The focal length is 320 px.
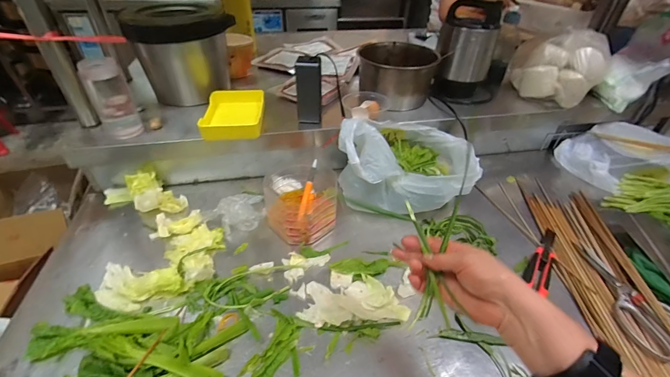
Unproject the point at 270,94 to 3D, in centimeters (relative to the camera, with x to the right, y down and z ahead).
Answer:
(-16.4, -23.9, 81.0)

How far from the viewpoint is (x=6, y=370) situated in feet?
1.396

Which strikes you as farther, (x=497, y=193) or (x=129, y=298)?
(x=497, y=193)

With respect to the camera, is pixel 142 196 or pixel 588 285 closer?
pixel 588 285

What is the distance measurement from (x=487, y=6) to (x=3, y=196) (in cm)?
186.1

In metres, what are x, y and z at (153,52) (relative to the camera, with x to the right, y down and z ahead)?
(-0.409, -0.308, 0.717)

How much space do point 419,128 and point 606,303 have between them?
46.7 cm

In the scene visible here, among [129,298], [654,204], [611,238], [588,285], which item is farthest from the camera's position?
[654,204]

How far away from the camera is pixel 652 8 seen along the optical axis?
1.336 m

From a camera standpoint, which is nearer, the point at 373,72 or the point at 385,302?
the point at 385,302

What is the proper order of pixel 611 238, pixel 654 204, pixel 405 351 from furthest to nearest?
1. pixel 654 204
2. pixel 611 238
3. pixel 405 351

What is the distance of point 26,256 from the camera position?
1169 mm

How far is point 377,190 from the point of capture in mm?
662

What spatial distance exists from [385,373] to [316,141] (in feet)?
1.792

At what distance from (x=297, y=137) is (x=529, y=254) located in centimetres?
58.9

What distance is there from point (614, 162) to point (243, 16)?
1134 millimetres

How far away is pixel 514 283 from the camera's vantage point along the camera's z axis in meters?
0.315

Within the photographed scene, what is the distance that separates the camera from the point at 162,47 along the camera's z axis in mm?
715

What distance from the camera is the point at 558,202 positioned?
2.445 feet

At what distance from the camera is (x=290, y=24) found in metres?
2.095

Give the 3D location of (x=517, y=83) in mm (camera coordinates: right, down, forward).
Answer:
(503, -289, 875)

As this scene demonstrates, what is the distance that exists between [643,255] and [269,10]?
2.126m

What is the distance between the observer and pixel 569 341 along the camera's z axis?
11.31 inches
